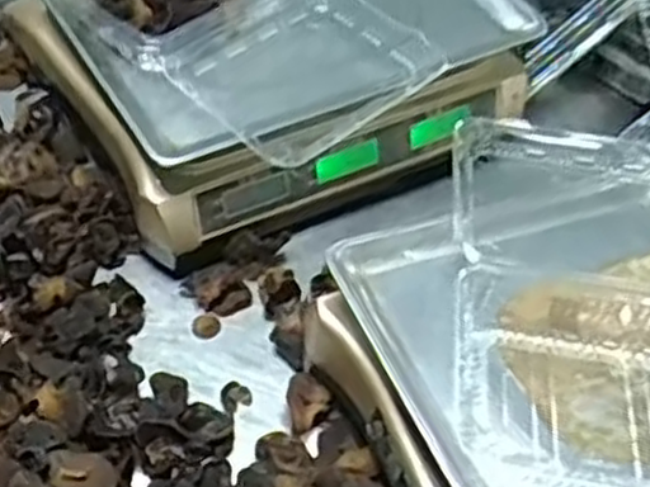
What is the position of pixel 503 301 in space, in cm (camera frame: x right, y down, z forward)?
(10.3, 3.8, 59.0)

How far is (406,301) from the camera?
58.5 centimetres

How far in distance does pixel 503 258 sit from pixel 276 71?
261 millimetres

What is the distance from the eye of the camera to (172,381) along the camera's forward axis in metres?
0.623

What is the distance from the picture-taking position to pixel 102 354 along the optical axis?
627mm

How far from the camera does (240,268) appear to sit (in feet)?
2.355

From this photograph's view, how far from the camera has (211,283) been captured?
690mm

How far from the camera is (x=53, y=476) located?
0.532m

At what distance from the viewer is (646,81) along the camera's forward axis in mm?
895

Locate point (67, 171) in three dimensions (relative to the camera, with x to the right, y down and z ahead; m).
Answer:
(-0.216, -0.060, 0.754)

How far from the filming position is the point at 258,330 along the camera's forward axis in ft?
2.263

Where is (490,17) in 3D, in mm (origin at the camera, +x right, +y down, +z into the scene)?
(122, -174, 796)

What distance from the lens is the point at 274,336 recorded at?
0.683 m
